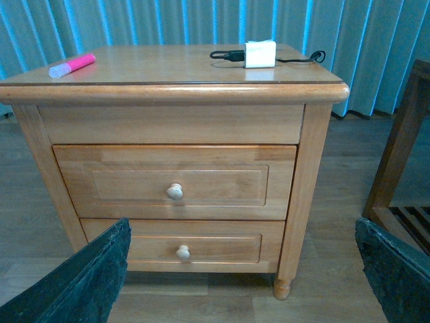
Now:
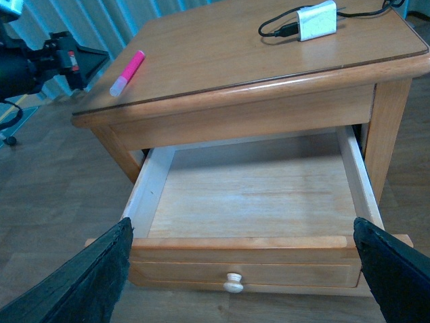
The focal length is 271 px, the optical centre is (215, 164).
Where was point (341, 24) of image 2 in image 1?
[278, 64]
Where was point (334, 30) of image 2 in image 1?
[273, 65]
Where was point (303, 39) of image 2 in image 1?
[247, 66]
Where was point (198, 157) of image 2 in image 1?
hidden
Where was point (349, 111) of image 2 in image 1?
[282, 129]
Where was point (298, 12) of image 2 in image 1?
[246, 43]
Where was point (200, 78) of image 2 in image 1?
[149, 76]
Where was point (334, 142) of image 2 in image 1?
hidden
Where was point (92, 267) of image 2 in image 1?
on the gripper
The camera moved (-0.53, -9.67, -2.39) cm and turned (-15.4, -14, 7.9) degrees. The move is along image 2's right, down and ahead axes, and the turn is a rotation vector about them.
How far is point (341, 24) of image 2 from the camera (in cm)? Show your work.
Same point in image 1: (278, 64)
Lens distortion: small
With the camera's turn undone = (278, 64) rotated by (15.4, 14, -7.9) degrees = (347, -62)
Shift in y = -62 - 24 = -86 px
Pixels from centre = -62 - 164 = -226 px
Depth = (focal length * move down - pixels from centre * move ahead) / shift = (271 * (-9.67) - (-226) * (-2.39)) / (-86) = (-2620.57 - 540.14) / (-86) = -3160.71 / (-86) = 36.8 cm
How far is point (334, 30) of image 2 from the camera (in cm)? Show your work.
Same point in image 1: (273, 65)
Lens distortion: small
With the camera's turn undone = (273, 65) rotated by (15.4, 14, -7.9) degrees = (340, -59)
Shift in y = -59 - 30 = -89 px
Pixels from centre = -59 - 164 = -223 px
Depth = (focal length * move down - pixels from centre * move ahead) / shift = (271 * (-9.67) - (-223) * (-2.39)) / (-89) = (-2620.57 - 532.97) / (-89) = -3153.54 / (-89) = 35.4 cm
